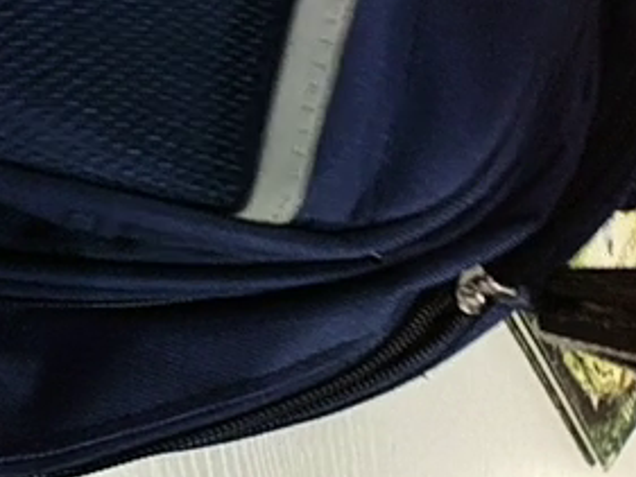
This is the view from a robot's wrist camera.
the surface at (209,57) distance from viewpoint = 11.8 cm.
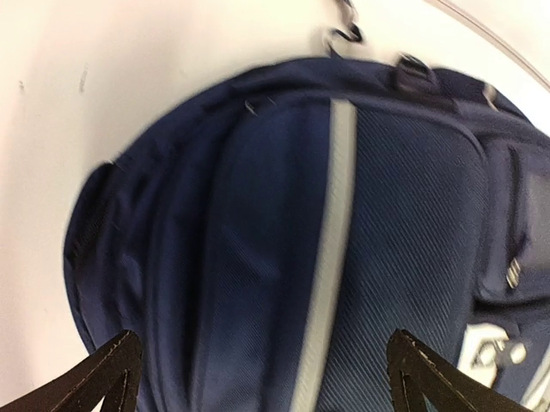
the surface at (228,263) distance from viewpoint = 14.8 cm.
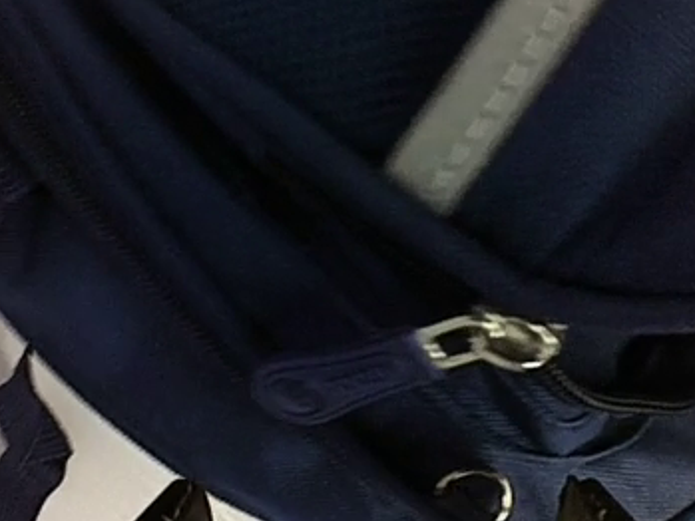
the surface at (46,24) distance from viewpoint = 11.5 cm.
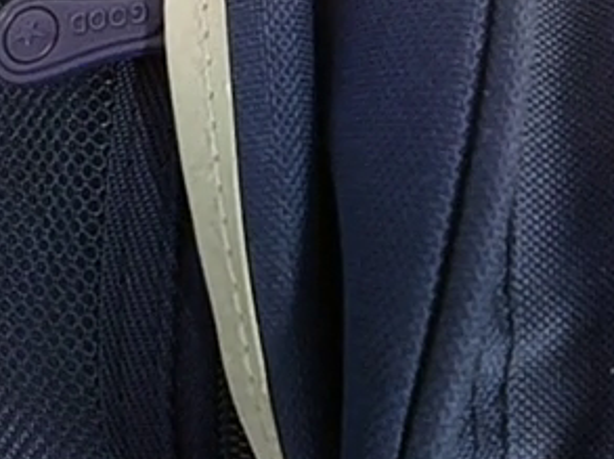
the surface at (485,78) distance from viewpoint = 8.3 cm.
